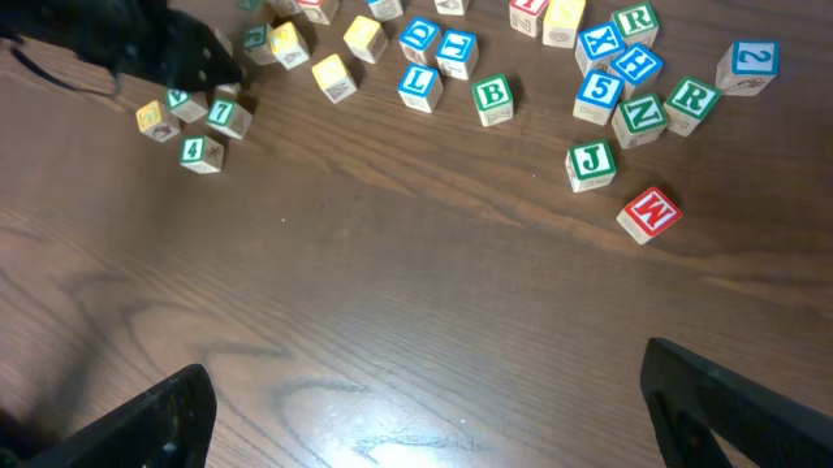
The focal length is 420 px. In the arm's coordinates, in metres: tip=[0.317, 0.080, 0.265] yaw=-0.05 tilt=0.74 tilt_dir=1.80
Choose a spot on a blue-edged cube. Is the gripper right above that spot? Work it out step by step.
Blue-edged cube: pixel (747, 66)
Going straight down, the gripper lands at: (492, 361)
Gap right in the image ≈ 0.207 m
Gap up in the image ≈ 0.222 m
Image right, in the arm's axes = (cos(yaw), sin(yaw)) = (cos(-0.05), sin(-0.05)) = (0.999, -0.050)
Image up, in the arm's axes = (-sin(yaw), cos(yaw)) = (0.050, 0.999)
Move = gap right × image right + gap up × image up = 0.207 × (0.999, -0.050) + 0.222 × (0.050, 0.999) = (0.218, 0.211) m
Target = tip + move = (0.317, 0.080) + (0.218, 0.211) = (0.535, 0.291) m
Distance to move = √(0.218² + 0.211²) = 0.303 m
Lined up (within 0.02 m)? 0.303 ≥ 0.02, so no
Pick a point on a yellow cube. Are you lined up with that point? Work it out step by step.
Yellow cube: pixel (331, 73)
Going straight down, the gripper lands at: (492, 361)
Gap right in the image ≈ -0.145 m
Gap up in the image ≈ 0.274 m
Image right, in the arm's axes = (cos(yaw), sin(yaw)) = (cos(-0.05), sin(-0.05)) = (0.999, -0.050)
Image up, in the arm's axes = (-sin(yaw), cos(yaw)) = (0.050, 0.999)
Move = gap right × image right + gap up × image up = -0.145 × (0.999, -0.050) + 0.274 × (0.050, 0.999) = (-0.131, 0.281) m
Target = tip + move = (0.317, 0.080) + (-0.131, 0.281) = (0.186, 0.361) m
Distance to move = √((-0.131)² + 0.281²) = 0.310 m
Lined up (within 0.02 m)? 0.310 ≥ 0.02, so no
